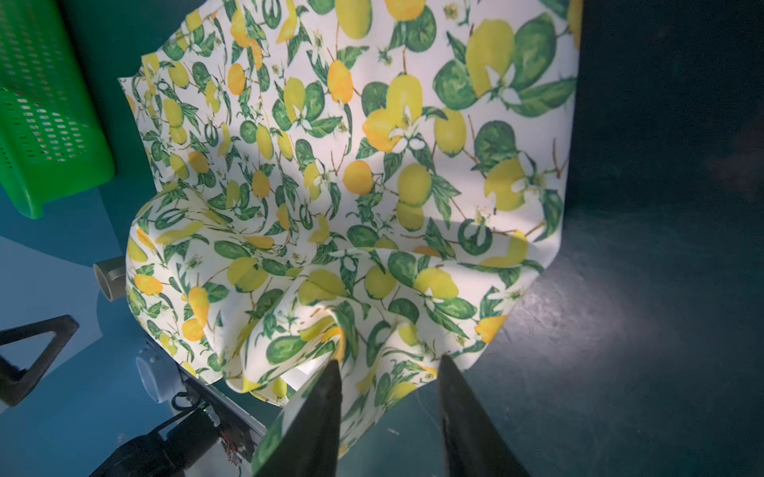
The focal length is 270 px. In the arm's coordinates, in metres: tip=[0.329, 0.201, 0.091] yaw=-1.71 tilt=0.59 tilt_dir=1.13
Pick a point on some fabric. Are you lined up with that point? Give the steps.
Fabric: pixel (356, 133)
Spot straight below the gripper: (431, 303)
Error right in the picture ≈ -0.061 m
Error up in the picture ≈ 0.076 m
Picture right, in the arm's axes = (cos(yaw), sin(yaw)) = (cos(-1.71), sin(-1.71)) = (-0.139, -0.990)
Picture up, in the arm's axes = (-sin(yaw), cos(yaw)) = (0.990, -0.139)
Move = error right × picture right + error up × picture up = -0.061 × (-0.139, -0.990) + 0.076 × (0.990, -0.139) = (0.084, 0.050) m
Target = tip + move = (0.329, 0.201) + (0.084, 0.050) = (0.413, 0.251) m
Distance to move = √(0.084² + 0.050²) = 0.098 m
Lined up (within 0.02 m)? 0.098 ≥ 0.02, so no
